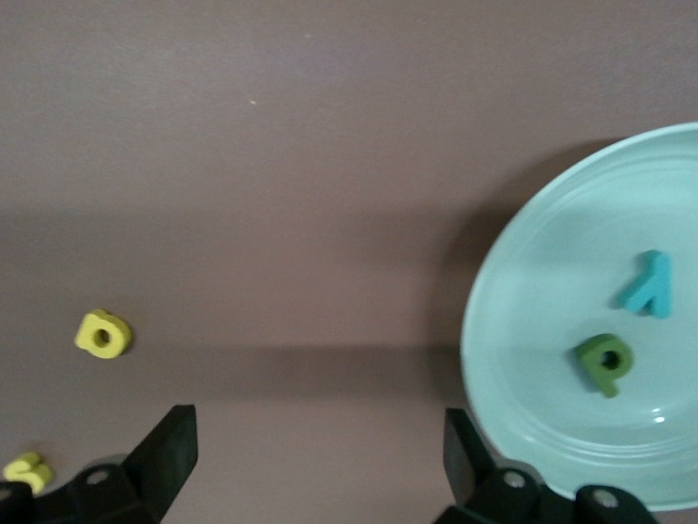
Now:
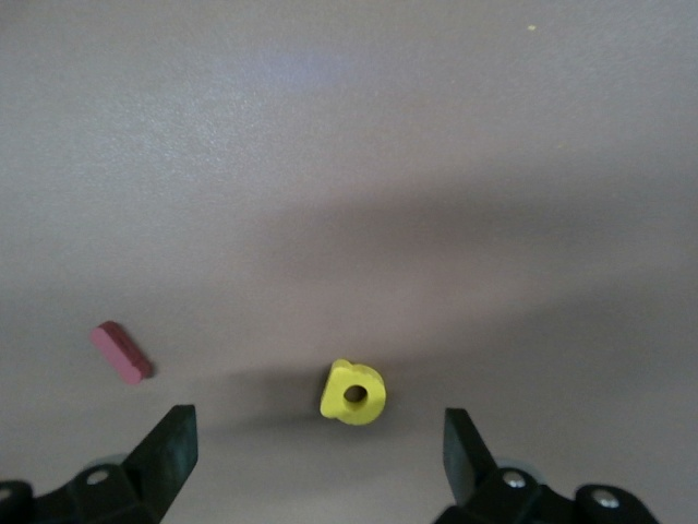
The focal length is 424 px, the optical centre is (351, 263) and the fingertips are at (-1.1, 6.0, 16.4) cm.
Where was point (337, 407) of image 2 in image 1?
[88, 343]
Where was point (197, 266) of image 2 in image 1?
out of view
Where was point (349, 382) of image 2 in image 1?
[97, 326]
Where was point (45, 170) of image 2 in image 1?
out of view
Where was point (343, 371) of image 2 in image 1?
[93, 318]
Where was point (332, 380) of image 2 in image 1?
[84, 323]
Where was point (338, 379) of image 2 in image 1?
[89, 323]
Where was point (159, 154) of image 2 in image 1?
out of view
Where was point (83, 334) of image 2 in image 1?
out of view
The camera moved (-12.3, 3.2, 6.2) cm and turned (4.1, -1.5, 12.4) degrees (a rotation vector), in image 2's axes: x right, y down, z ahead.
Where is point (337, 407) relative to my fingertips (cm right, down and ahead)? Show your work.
Same point in image 1: (88, 343)
Lens distortion: small
Without the rotation = (88, 343) rotated by (-4.1, 1.5, -12.4) degrees = (124, 427)
Shift in x = 124 - 337 = -213 px
Pixels from centre = 124 - 351 = -227 px
Depth = (focal length * move right - pixels from centre * move ahead) / shift = (424 * (-12.3) - (-227) * 6.2) / (-213) = (-5215.2 - (-1407.4)) / (-213) = -3807.8 / (-213) = 17.9 cm
Right of the camera = (x - centre x) * depth / focal length = (337 - 351) * 17.9 / 424 = -0.6 cm
Down from the camera = (y - centre y) * depth / focal length = (407 - 263) * 17.9 / 424 = 6.1 cm
Offset = (right, down, depth) - fingertips = (-0.6, 6.1, 17.9) - (-1.1, 6.0, 16.4) = (0.5, 0.1, 1.5) cm
Between the fingers? maybe
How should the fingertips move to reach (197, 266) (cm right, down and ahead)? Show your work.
Same point in image 1: out of view, so can't triangulate
Depth by eye: about 17.1 cm
Right of the camera = (x - centre x) * depth / focal length = (197 - 351) * 17.1 / 424 = -6.2 cm
Down from the camera = (y - centre y) * depth / focal length = (266 - 263) * 17.1 / 424 = 0.1 cm
Offset = (right, down, depth) - fingertips = (-6.2, 0.1, 17.1) - (-1.1, 6.0, 16.4) = (-5.1, -5.9, 0.7) cm
Between the fingers? no
